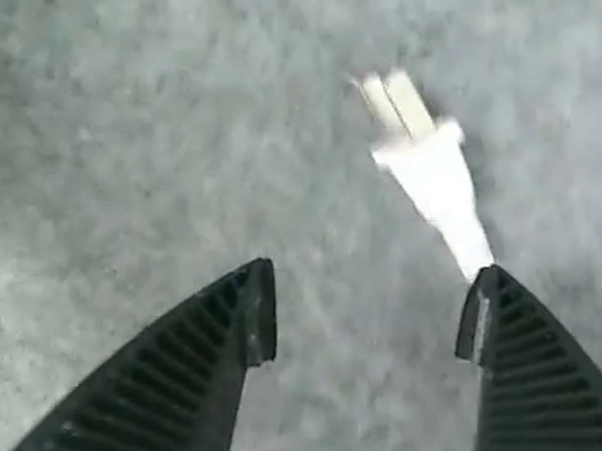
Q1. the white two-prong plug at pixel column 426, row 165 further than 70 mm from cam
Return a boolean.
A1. True

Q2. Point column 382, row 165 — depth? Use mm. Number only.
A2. 166

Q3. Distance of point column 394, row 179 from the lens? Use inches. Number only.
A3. 6.6

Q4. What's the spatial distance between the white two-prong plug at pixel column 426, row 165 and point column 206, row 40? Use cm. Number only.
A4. 6.2

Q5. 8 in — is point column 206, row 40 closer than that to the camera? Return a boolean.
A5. True

